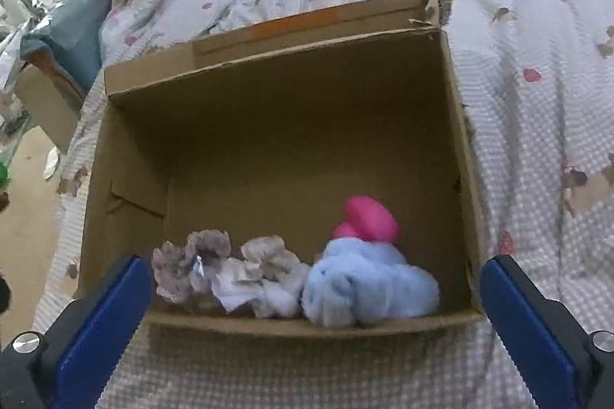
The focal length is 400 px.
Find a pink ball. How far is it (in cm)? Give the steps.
Pixel: (367, 219)
Endpoints: (344, 216), (397, 222)
Size in the image = sqrt((397 - 344)**2 + (222 - 216)**2) = 53 px
Real size ~ 3.8 cm
Depth = focal length * real size / size in the image = 400 * 3.8 / 53 = 28.7 cm
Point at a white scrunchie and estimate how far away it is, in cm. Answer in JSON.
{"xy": [258, 274], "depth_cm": 28.4}
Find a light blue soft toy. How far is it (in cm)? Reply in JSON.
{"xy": [364, 286], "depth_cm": 19.8}
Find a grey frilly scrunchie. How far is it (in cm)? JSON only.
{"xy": [190, 264], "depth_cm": 33.0}
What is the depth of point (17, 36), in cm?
77.9
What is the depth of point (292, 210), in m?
0.338
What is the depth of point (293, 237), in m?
0.326
